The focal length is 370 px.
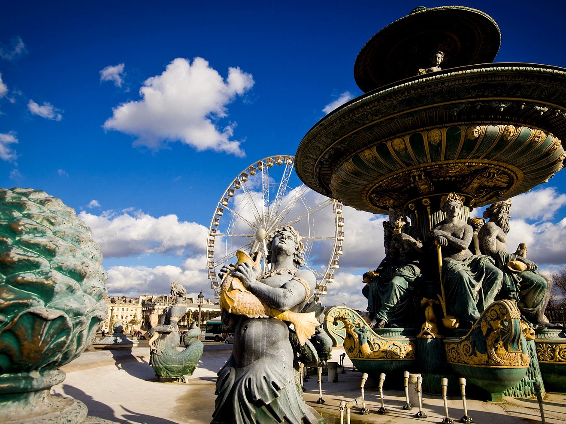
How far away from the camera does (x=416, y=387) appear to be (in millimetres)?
5196

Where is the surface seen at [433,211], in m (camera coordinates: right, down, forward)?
(3.26, -0.02, 7.93)

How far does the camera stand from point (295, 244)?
3.34 meters

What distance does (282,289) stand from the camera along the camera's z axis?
274 cm

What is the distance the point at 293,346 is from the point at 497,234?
5.83 meters

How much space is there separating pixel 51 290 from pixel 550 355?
7241mm

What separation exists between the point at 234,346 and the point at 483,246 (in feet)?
19.8

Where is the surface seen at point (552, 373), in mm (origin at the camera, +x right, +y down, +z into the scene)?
(4409, 2641, 5882)

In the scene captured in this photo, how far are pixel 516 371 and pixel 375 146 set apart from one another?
439 cm

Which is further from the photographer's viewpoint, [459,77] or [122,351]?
[122,351]

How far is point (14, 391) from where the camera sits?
1.11 m

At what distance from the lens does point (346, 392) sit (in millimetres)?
6413

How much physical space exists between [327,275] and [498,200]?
15542mm

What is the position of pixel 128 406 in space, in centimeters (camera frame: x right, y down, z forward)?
(-223, 283, 543)

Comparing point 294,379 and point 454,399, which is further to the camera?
point 454,399

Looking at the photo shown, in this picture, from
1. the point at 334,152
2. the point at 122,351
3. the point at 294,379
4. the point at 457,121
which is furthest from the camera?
the point at 122,351

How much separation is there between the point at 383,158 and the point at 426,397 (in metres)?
4.31

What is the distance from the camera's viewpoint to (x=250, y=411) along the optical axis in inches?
99.6

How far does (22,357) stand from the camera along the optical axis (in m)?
1.10

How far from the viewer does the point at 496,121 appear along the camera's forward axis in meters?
6.46

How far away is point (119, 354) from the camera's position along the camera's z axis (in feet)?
30.8

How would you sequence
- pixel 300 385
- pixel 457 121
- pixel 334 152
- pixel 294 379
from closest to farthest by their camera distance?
1. pixel 294 379
2. pixel 300 385
3. pixel 457 121
4. pixel 334 152

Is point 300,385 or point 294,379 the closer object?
point 294,379
